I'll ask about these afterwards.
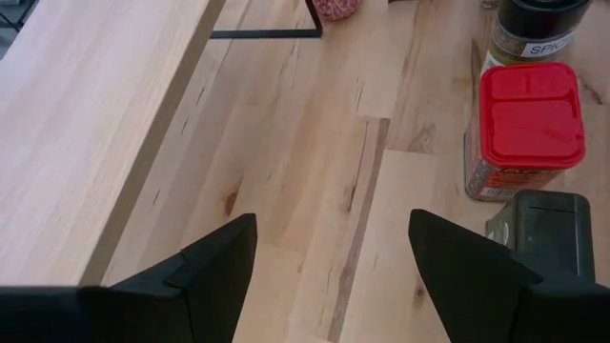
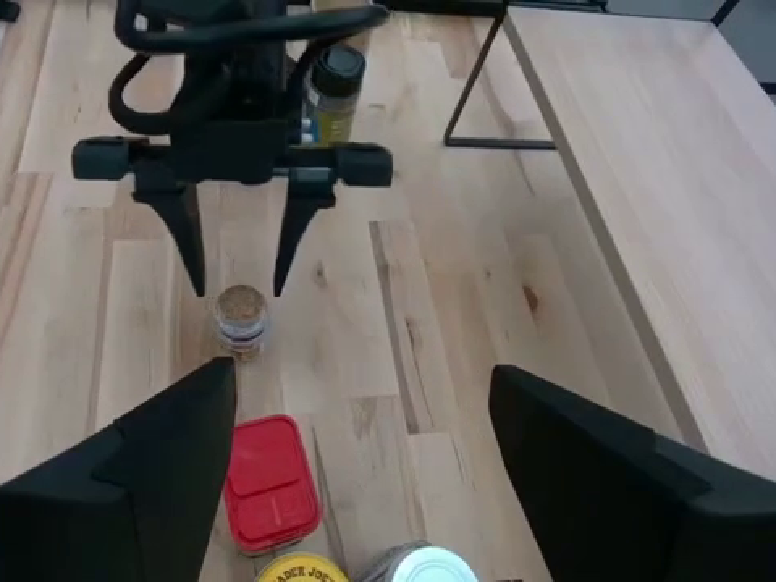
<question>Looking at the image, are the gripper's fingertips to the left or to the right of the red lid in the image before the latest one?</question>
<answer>left</answer>
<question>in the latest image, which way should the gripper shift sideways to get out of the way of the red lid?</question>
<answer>right</answer>
